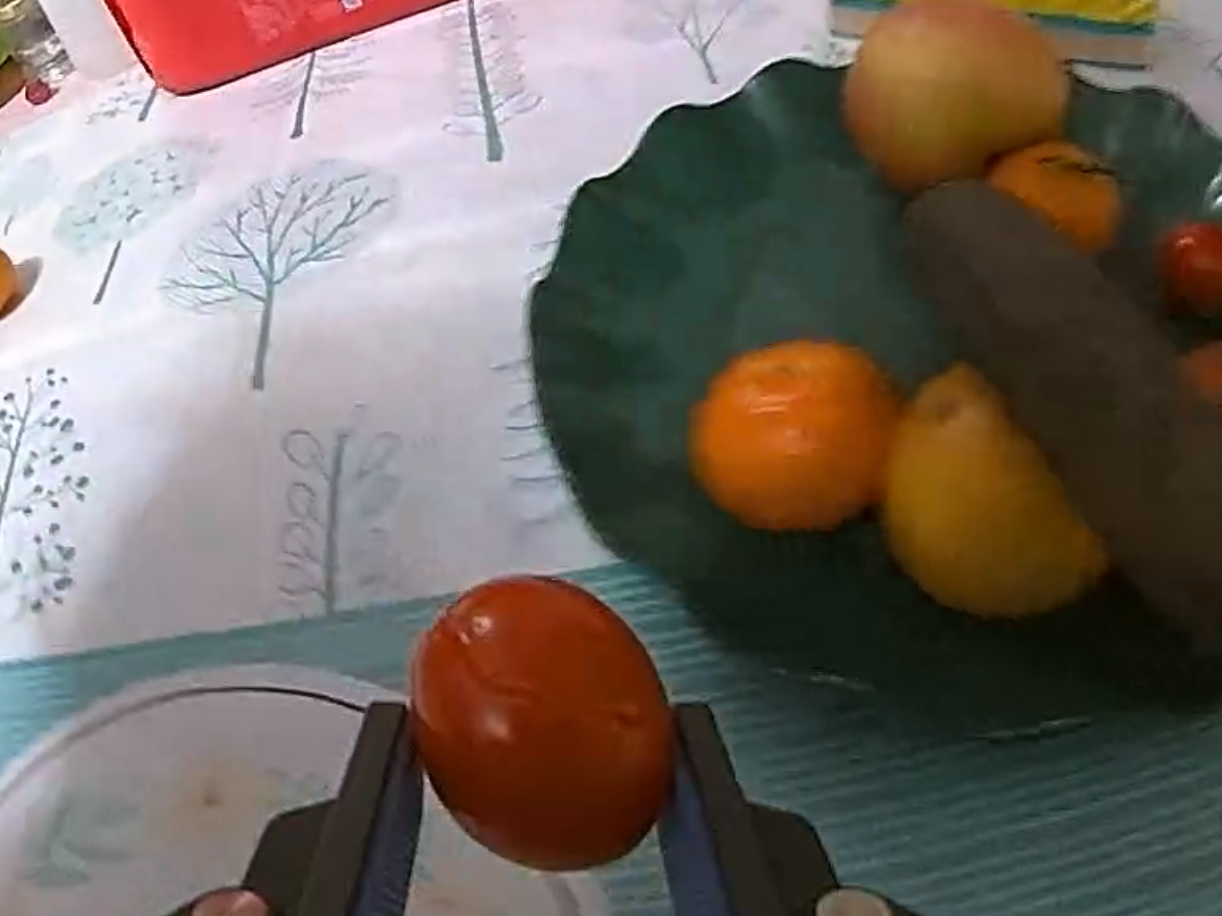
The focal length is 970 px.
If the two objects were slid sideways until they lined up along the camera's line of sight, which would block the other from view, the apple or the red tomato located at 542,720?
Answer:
the red tomato
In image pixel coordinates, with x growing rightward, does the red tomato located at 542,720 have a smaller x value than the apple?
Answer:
yes
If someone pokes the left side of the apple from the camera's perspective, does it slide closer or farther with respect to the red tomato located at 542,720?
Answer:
farther
